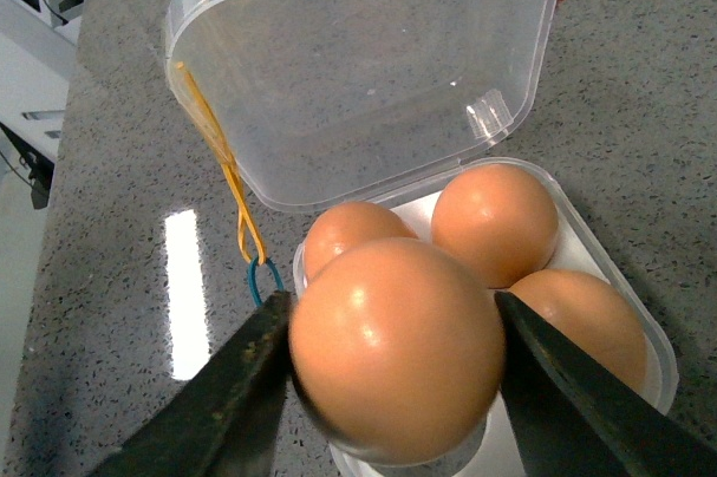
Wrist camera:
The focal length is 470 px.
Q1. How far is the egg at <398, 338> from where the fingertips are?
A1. 2.5 cm away.

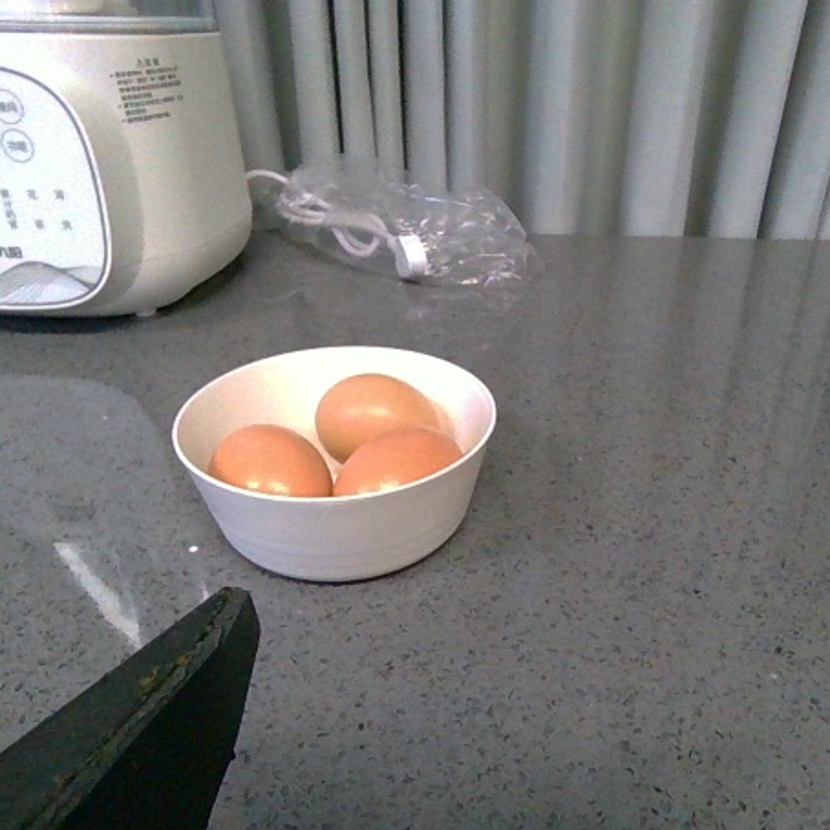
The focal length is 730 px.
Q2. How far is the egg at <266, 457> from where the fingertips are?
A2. 17.4 cm away.

